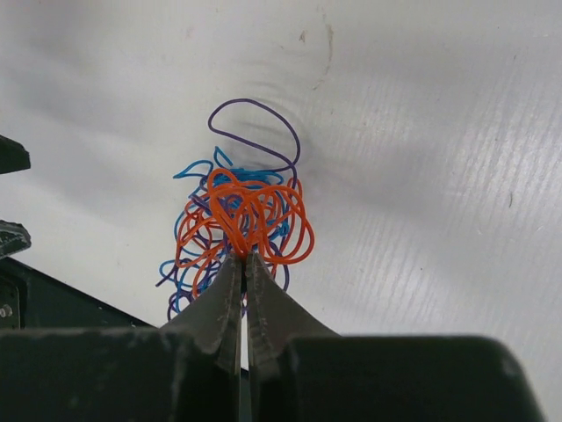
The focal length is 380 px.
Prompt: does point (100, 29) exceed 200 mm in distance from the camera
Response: yep

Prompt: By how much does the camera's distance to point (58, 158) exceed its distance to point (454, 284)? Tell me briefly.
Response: Looks like 85 mm.

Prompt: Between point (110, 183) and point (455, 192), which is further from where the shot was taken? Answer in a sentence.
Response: Point (110, 183) is the more distant one.

